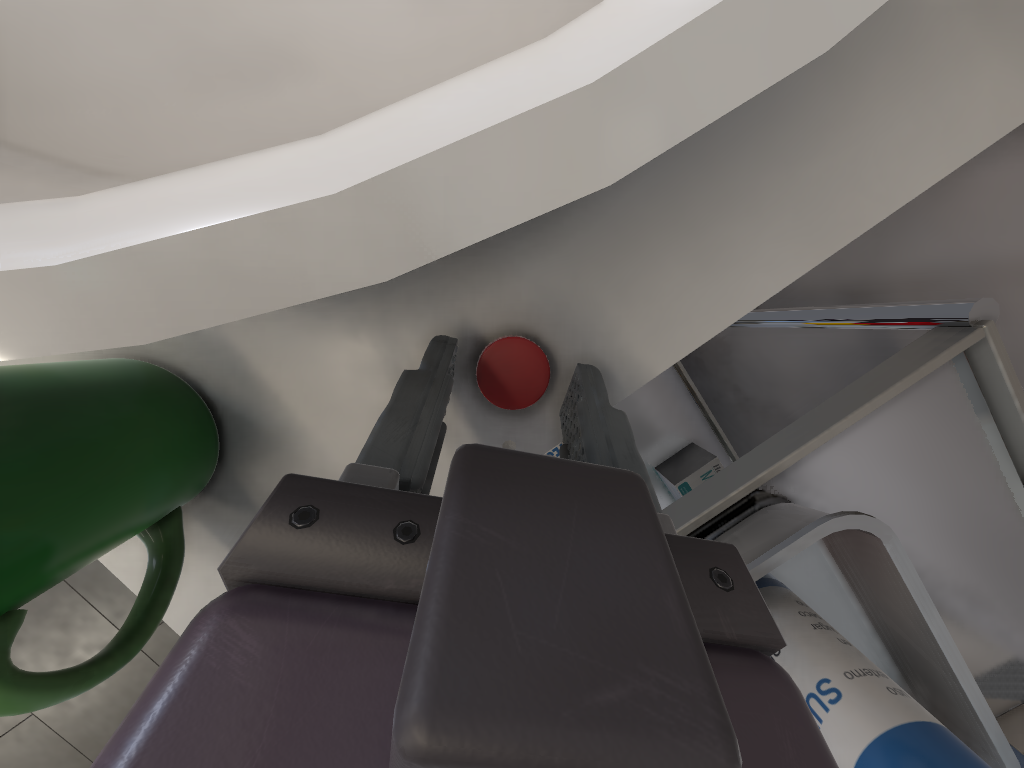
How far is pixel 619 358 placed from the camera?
0.181 m

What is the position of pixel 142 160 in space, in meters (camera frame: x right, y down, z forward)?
(-0.120, -0.073, 0.118)

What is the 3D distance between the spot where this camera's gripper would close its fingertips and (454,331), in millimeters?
39

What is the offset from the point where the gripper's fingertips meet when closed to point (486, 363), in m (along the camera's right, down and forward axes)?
(-0.011, -0.006, 0.003)

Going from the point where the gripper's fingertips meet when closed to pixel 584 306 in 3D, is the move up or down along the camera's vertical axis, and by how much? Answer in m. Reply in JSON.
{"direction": "up", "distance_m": 0.035}

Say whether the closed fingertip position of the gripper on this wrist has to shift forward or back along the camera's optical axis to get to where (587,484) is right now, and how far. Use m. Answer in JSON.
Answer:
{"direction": "back", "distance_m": 0.105}

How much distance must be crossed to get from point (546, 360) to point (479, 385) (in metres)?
0.032

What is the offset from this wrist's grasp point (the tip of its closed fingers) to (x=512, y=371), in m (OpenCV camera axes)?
(0.000, -0.003, 0.004)

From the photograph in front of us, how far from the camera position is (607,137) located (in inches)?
1.58

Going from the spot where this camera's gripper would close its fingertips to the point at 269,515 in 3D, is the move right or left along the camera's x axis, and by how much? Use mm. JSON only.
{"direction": "left", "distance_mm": 42}

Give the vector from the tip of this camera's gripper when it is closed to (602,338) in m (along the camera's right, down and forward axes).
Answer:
(0.045, -0.020, 0.021)

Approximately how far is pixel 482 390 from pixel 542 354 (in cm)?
3.2

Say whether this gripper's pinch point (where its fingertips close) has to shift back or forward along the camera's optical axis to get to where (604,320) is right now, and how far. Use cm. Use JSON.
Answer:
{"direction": "forward", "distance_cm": 1.9}

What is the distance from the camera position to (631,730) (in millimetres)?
31

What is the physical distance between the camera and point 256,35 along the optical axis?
0.118 metres

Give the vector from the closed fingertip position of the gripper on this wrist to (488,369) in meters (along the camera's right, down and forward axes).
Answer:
(-0.011, -0.004, 0.004)

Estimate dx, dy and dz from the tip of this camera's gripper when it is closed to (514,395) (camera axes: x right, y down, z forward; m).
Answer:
(0.001, 0.008, 0.006)

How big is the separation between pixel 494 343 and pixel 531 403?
32 mm

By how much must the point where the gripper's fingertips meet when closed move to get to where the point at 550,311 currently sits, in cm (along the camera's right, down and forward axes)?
(1.9, -3.2, 1.7)

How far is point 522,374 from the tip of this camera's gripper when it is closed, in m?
0.007
